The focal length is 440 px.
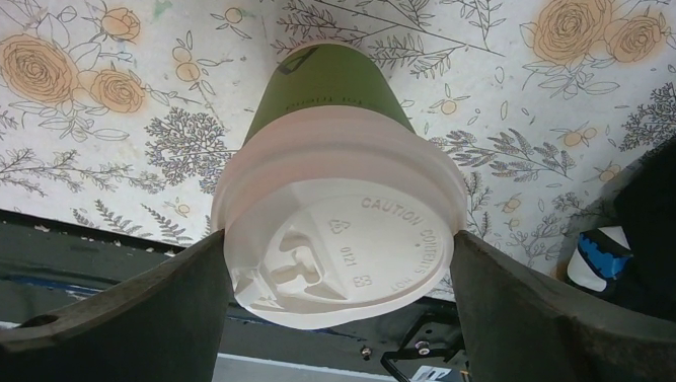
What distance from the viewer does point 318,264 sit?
14.2 centimetres

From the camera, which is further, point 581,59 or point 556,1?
point 581,59

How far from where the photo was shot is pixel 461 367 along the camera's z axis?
0.434 meters

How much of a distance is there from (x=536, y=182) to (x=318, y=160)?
0.230 meters

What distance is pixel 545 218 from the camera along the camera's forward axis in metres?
0.327

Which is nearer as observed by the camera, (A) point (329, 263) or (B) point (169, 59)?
(A) point (329, 263)

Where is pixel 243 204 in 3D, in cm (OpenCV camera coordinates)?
(-2.8, 0.4, 13.1)

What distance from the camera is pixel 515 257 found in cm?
35.4

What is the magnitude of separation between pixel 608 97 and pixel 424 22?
0.129 m

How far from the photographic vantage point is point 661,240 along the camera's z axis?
27.2 centimetres

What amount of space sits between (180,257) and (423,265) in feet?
0.249

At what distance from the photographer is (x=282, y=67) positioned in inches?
8.81

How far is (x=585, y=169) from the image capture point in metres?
0.298

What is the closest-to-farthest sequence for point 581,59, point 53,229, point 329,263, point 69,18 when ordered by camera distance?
point 329,263 < point 69,18 < point 581,59 < point 53,229

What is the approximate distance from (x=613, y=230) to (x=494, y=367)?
0.249 m

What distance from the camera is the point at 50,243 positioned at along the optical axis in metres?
0.317

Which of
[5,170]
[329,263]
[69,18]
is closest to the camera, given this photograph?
[329,263]

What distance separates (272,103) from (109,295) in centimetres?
10.8

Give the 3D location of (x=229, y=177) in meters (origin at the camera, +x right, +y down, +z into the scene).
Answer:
(-0.034, -0.004, 0.139)

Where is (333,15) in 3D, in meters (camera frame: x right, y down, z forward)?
(-0.002, -0.091, 0.226)

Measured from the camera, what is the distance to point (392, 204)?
129mm

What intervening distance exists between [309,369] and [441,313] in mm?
146
